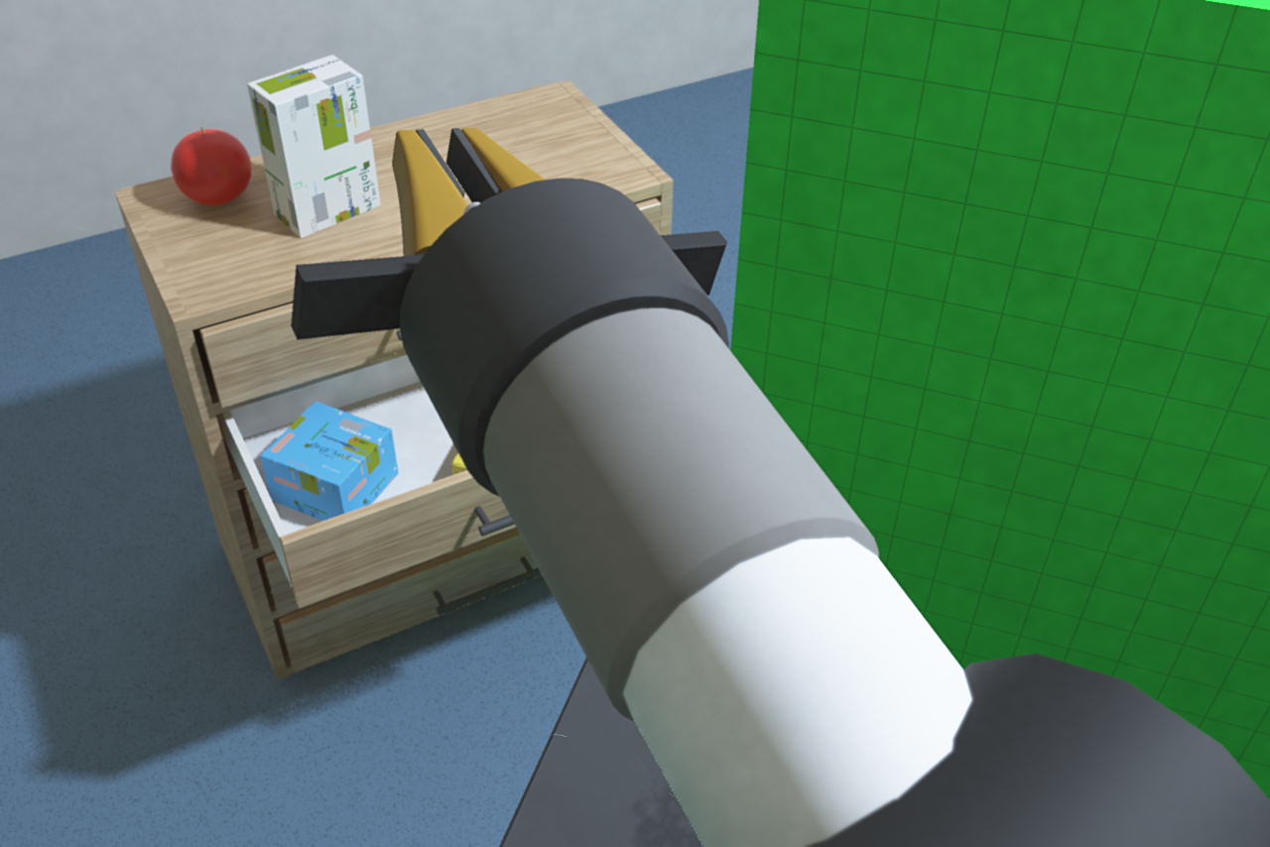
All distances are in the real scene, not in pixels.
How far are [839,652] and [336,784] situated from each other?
1431 millimetres

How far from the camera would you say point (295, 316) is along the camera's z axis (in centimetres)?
28.5

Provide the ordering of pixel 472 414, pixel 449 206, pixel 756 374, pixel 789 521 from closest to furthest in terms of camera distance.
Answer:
1. pixel 789 521
2. pixel 472 414
3. pixel 449 206
4. pixel 756 374

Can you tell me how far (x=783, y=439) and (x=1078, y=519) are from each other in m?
0.639

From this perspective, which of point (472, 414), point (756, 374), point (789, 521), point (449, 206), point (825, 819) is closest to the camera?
point (825, 819)

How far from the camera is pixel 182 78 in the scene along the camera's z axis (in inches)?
88.82

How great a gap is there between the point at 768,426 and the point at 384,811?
137.5 centimetres

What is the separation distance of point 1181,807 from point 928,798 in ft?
0.115

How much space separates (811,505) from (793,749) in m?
0.047

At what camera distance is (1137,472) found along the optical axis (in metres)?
0.788

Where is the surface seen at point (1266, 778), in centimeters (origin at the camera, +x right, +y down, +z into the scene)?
(45.1, 25.4, 92.4)

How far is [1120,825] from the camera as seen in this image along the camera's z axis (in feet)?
0.594

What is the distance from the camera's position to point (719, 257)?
0.329m

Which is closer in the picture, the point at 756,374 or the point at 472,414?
the point at 472,414

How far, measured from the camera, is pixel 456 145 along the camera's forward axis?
1.120 feet

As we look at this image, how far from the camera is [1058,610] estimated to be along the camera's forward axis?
2.904ft

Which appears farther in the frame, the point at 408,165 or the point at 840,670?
the point at 408,165

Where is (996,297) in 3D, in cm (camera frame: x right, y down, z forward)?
(20.7, -7.2, 74.1)

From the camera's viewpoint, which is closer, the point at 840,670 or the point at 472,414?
the point at 840,670

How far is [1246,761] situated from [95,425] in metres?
1.665

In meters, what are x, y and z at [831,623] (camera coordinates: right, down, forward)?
(0.032, 0.033, 0.212)

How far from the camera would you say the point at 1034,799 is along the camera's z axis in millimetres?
184

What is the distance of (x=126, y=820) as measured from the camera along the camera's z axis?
149.1cm
